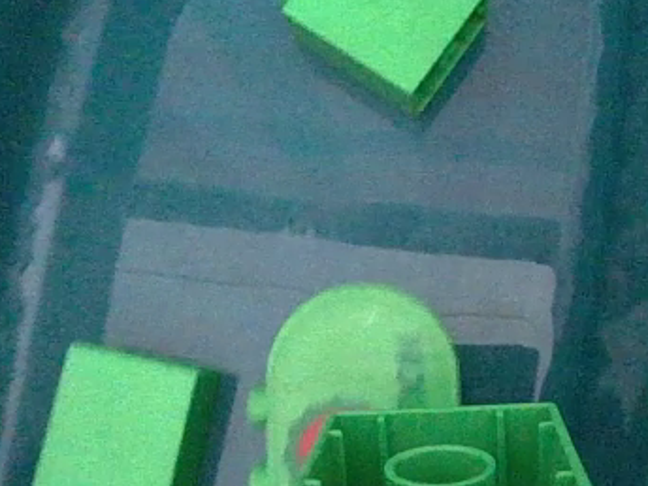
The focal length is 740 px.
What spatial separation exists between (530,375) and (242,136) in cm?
9.3

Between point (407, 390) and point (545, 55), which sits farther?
point (545, 55)

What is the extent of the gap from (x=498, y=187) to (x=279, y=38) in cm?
6.9

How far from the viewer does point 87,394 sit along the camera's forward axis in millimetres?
172

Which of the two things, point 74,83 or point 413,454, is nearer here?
point 413,454

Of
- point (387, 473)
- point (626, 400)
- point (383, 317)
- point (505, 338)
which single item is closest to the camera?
point (387, 473)

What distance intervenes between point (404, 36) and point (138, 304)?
0.092m

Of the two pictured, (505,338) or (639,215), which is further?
(505,338)

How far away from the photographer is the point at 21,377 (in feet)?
0.626

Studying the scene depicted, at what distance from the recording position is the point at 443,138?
184mm

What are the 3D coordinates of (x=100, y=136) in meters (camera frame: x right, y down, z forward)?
(-0.057, -0.027, 0.201)

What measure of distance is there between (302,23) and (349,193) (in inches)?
1.63

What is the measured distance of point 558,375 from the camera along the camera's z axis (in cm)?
16.5

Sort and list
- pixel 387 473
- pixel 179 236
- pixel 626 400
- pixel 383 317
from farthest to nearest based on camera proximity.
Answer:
pixel 179 236, pixel 383 317, pixel 626 400, pixel 387 473

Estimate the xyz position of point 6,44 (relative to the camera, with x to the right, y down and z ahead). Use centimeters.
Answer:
(-7.4, -4.6, 18.8)

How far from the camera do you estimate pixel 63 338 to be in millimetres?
192

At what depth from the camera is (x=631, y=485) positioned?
11.2 cm

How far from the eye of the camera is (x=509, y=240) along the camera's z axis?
0.175 meters

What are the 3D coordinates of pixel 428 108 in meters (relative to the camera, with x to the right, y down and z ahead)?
(0.026, -0.033, 0.186)

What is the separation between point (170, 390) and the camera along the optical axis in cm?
16.8

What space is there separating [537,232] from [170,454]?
9.9 cm

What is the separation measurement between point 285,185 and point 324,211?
12mm

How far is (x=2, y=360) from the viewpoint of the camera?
19.0 cm
